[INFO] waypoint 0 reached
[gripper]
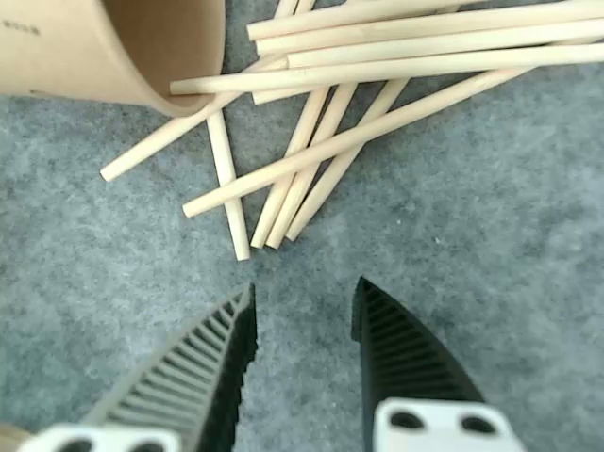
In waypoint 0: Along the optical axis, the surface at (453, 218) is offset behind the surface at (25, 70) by 0.026 m.
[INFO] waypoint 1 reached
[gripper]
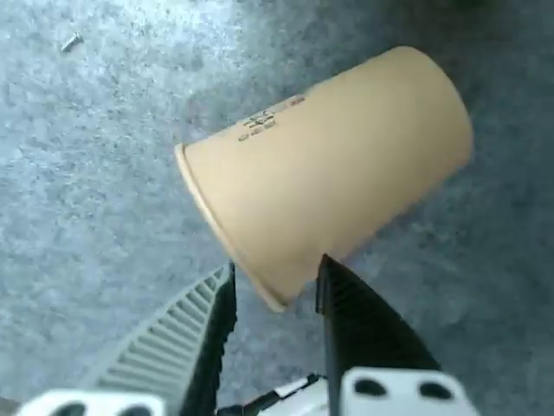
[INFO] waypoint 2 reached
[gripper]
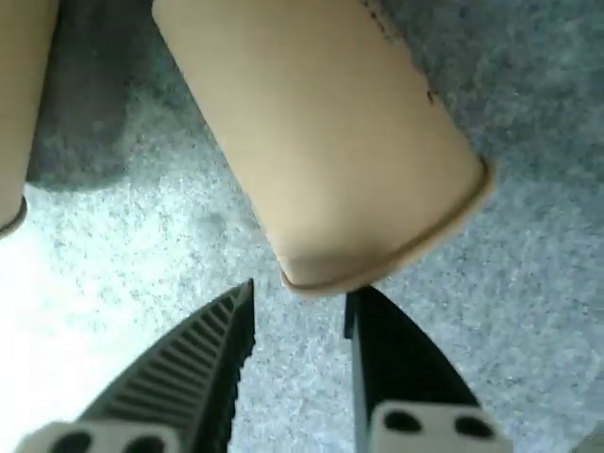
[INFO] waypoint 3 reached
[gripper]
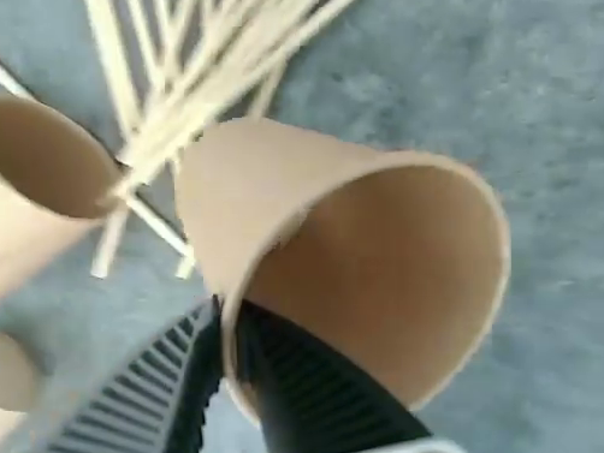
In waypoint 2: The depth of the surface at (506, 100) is 0.156 m.
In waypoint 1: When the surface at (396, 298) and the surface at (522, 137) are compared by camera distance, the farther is the surface at (396, 298).
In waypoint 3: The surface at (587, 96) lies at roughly 0.219 m from the camera.
